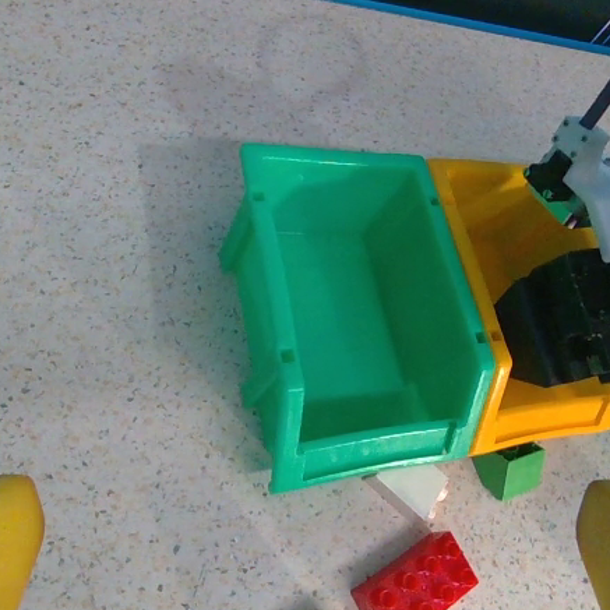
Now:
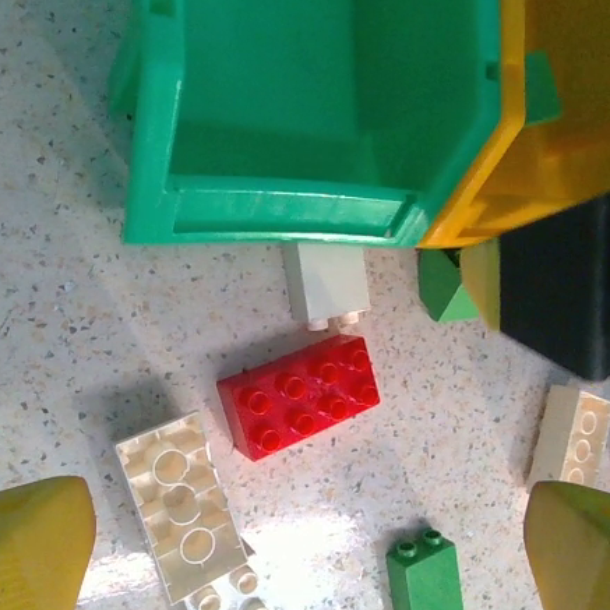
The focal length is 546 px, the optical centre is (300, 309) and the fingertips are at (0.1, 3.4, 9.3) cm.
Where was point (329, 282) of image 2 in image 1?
[412, 493]
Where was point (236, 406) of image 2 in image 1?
[371, 606]
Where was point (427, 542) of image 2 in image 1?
out of view
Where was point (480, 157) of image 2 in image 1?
[489, 392]
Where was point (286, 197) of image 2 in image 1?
[370, 442]
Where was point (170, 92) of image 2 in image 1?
[299, 400]
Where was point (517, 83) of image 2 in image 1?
[499, 340]
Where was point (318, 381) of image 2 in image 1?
[426, 573]
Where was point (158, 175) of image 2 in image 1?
[292, 452]
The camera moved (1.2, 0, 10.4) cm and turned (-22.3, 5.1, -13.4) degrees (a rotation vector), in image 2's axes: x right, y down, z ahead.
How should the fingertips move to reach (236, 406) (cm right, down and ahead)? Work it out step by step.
In image 1: (371, 606)
Lens distortion: small
With the camera's turn undone = (371, 606) rotated by (22.3, -5.1, 13.4) degrees = (277, 372)
Shift in x = 277 - 236 = 41 px
Pixels from centre = 277 - 300 = -23 px
Depth = (focal length * move right - pixels from centre * move ahead) / shift = (546 * 1.2 - (-23) * 10.4) / 41 = (655.2 - (-239.2)) / 41 = 894.4 / 41 = 21.8 cm
Right of the camera = (x - centre x) * depth / focal length = (236 - 300) * 21.8 / 546 = -2.6 cm
Down from the camera = (y - centre y) * depth / focal length = (406 - 309) * 21.8 / 546 = 3.9 cm
From the fingertips = (right, down, depth) - fingertips = (-2.6, 3.9, 21.8) - (0.1, 3.4, 9.3) = (-2.7, 0.5, 12.5) cm
Would the fingertips close on that exact spot? no
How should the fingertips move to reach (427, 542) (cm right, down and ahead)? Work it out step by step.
In image 1: out of view, so can't triangulate
Depth by eye: about 26.6 cm
Right of the camera: about 6.3 cm
Down from the camera: about 11.5 cm
From the fingertips = (right, down, depth) - fingertips = (6.3, 11.5, 26.6) - (0.1, 3.4, 9.3) = (6.2, 8.1, 17.3) cm
Would the fingertips close on that exact spot? no
